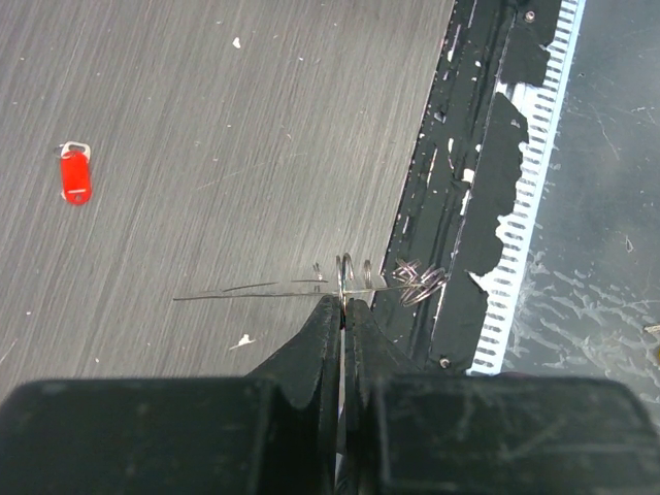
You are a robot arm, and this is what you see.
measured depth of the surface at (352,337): 106mm
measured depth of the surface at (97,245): 403mm
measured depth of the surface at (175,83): 423mm
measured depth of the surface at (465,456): 30mm
